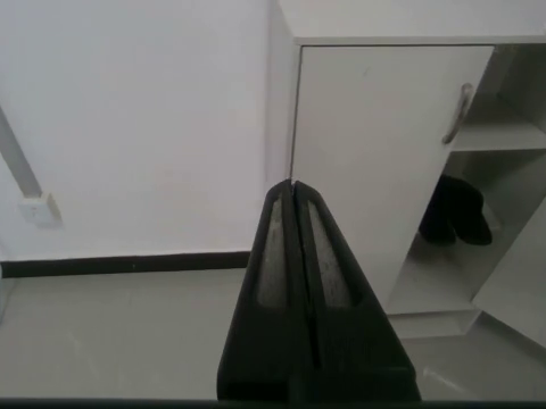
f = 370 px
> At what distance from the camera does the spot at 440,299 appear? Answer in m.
0.934 meters
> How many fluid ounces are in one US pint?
16 fluid ounces
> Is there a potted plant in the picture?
No, there is no potted plant in view.
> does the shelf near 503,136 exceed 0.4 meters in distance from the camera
Yes
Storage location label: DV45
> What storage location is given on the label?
DV45
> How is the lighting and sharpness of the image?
Dim and slightly soft
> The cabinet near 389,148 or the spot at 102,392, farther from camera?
The spot at 102,392
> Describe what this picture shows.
A dark gripper points toward a white cabinet with an open compartment holding dark items, next to a plain white wall with a black baseboard.
